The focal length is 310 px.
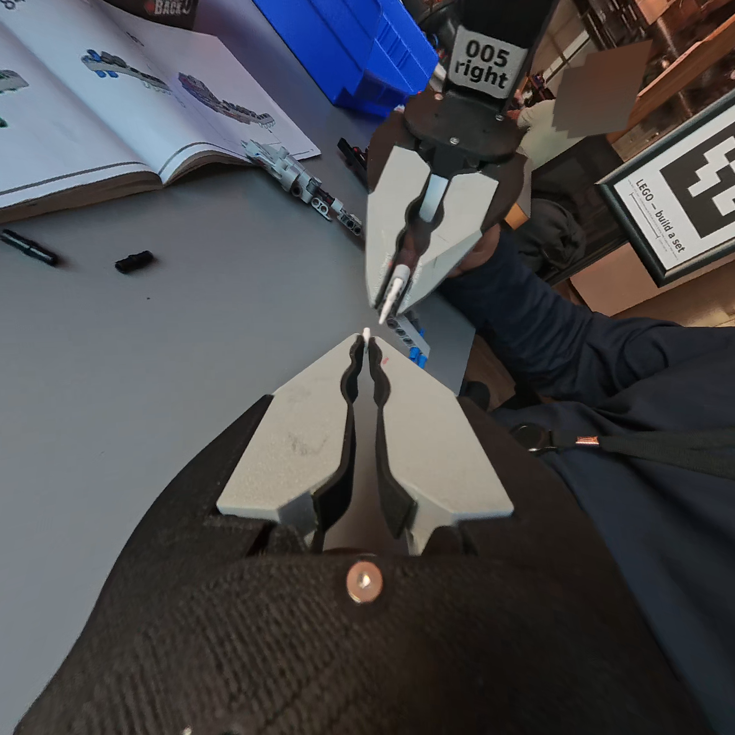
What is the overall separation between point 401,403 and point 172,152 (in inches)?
7.40

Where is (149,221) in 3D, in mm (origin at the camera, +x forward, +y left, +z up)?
(158, 112, 75)

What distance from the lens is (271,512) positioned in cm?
6.4

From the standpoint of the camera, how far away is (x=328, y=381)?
10.1 cm

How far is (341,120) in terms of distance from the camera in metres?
0.382

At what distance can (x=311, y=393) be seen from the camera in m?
0.096

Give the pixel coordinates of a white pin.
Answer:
[366,333]

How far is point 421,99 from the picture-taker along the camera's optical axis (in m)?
0.192

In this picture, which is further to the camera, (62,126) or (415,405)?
(62,126)

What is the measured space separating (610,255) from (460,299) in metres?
5.185

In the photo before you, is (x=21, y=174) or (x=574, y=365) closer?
(x=21, y=174)

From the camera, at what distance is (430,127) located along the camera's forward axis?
183 mm

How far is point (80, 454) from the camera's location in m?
0.105

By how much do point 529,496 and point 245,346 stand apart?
0.143 m

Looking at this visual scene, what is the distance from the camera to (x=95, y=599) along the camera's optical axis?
0.093 metres

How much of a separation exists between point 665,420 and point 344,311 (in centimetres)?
27.5

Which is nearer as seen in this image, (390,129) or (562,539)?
(562,539)

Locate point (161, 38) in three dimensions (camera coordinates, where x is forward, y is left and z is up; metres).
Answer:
(0.226, 0.151, 0.241)
